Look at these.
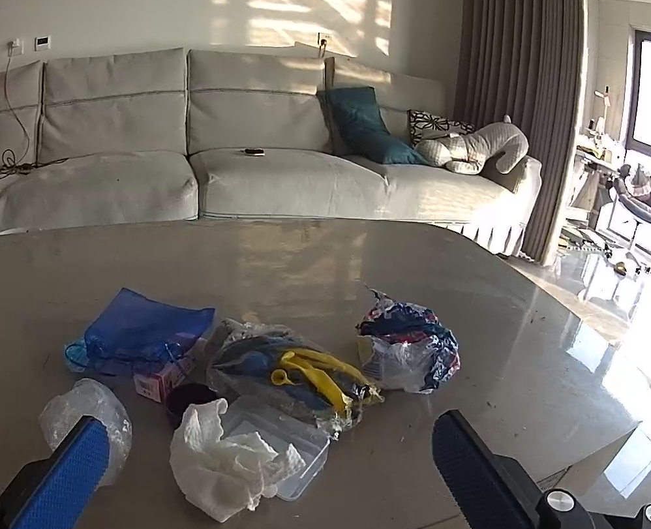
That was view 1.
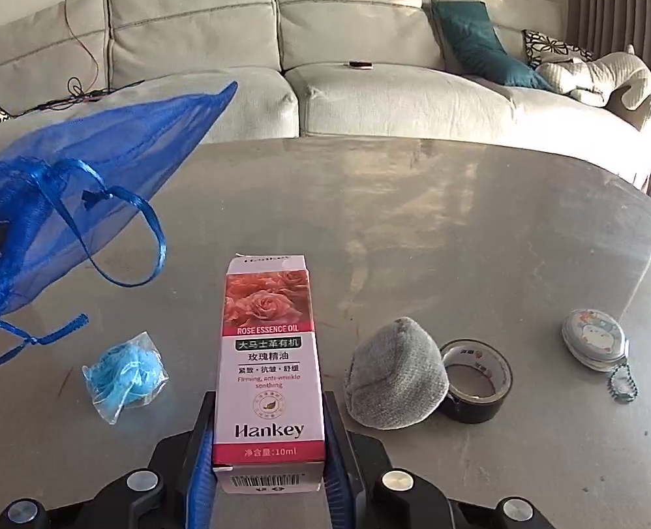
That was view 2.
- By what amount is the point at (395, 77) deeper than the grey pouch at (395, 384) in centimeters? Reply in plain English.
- The point at (395, 77) is farther by 101.9 centimeters.
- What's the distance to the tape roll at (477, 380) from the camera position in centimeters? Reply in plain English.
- The tape roll at (477, 380) sits about 22.2 centimeters away.
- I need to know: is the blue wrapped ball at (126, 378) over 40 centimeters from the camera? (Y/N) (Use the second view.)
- N
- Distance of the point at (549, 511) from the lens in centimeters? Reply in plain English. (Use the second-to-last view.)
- 6.1 centimeters.
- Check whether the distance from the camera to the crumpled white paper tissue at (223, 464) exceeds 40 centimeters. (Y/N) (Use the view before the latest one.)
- N
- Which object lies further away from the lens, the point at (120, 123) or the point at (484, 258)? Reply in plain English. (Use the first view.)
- It's the point at (120, 123).
